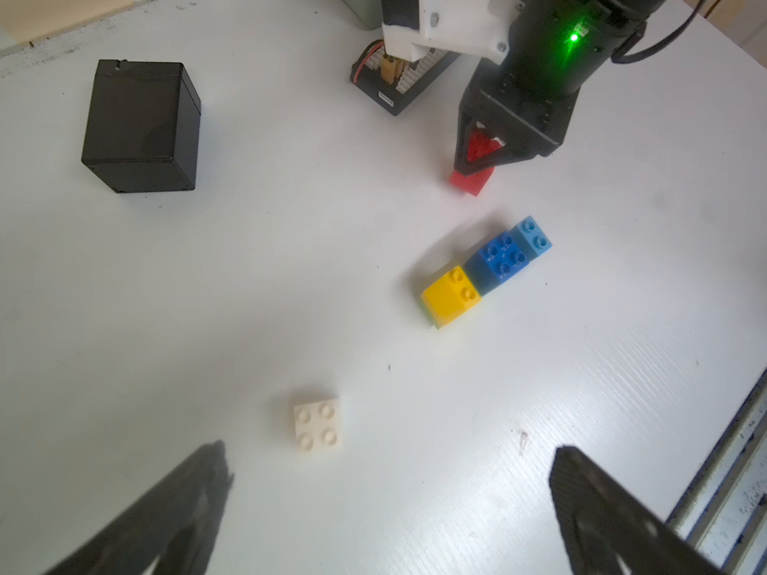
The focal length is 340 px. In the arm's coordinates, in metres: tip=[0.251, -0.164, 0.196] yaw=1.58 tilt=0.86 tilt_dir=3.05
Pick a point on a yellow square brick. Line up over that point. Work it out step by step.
Yellow square brick: pixel (451, 296)
Where the gripper would land: (364, 434)
Gap right in the picture ~ 0.065 m
Gap up in the picture ~ 0.094 m
Picture right, in the arm's axes = (cos(yaw), sin(yaw)) = (cos(1.58), sin(1.58)) = (-0.009, 1.000)
Picture up, in the arm's axes = (-sin(yaw), cos(yaw)) = (-1.000, -0.009)
Move = gap right * picture right + gap up * picture up = 0.065 * (-0.009, 1.000) + 0.094 * (-1.000, -0.009) = (-0.095, 0.064) m
Goal = tip + move = (0.251, -0.164) + (-0.095, 0.064) = (0.156, -0.100) m
Distance to move = sqrt((-0.095)**2 + 0.064**2) = 0.115 m
Lined up already (within 0.02 m)? 0.115 >= 0.02, so no
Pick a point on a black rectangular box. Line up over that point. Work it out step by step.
Black rectangular box: pixel (141, 124)
Where the gripper would land: (364, 434)
Gap right in the picture ~ -0.192 m
Gap up in the picture ~ 0.222 m
Picture right, in the arm's axes = (cos(yaw), sin(yaw)) = (cos(1.58), sin(1.58)) = (-0.009, 1.000)
Picture up, in the arm's axes = (-sin(yaw), cos(yaw)) = (-1.000, -0.009)
Move = gap right * picture right + gap up * picture up = -0.192 * (-0.009, 1.000) + 0.222 * (-1.000, -0.009) = (-0.220, -0.194) m
Goal = tip + move = (0.251, -0.164) + (-0.220, -0.194) = (0.031, -0.358) m
Distance to move = sqrt((-0.220)**2 + (-0.194)**2) = 0.293 m
Lined up already (within 0.02 m)? 0.293 >= 0.02, so no
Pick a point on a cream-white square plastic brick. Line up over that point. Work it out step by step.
Cream-white square plastic brick: pixel (320, 424)
Where the gripper would land: (364, 434)
Gap right in the picture ~ -0.032 m
Gap up in the picture ~ 0.007 m
Picture right, in the arm's axes = (cos(yaw), sin(yaw)) = (cos(1.58), sin(1.58)) = (-0.009, 1.000)
Picture up, in the arm's axes = (-sin(yaw), cos(yaw)) = (-1.000, -0.009)
Move = gap right * picture right + gap up * picture up = -0.032 * (-0.009, 1.000) + 0.007 * (-1.000, -0.009) = (-0.007, -0.032) m
Goal = tip + move = (0.251, -0.164) + (-0.007, -0.032) = (0.244, -0.196) m
Distance to move = sqrt((-0.007)**2 + (-0.032)**2) = 0.033 m
Lined up already (within 0.02 m)? 0.033 >= 0.02, so no
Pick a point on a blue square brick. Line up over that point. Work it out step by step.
Blue square brick: pixel (498, 260)
Where the gripper would land: (364, 434)
Gap right in the picture ~ 0.101 m
Gap up in the picture ~ 0.119 m
Picture right, in the arm's axes = (cos(yaw), sin(yaw)) = (cos(1.58), sin(1.58)) = (-0.009, 1.000)
Picture up, in the arm's axes = (-sin(yaw), cos(yaw)) = (-1.000, -0.009)
Move = gap right * picture right + gap up * picture up = 0.101 * (-0.009, 1.000) + 0.119 * (-1.000, -0.009) = (-0.120, 0.100) m
Goal = tip + move = (0.251, -0.164) + (-0.120, 0.100) = (0.131, -0.064) m
Distance to move = sqrt((-0.120)**2 + 0.100**2) = 0.156 m
Lined up already (within 0.02 m)? 0.156 >= 0.02, so no
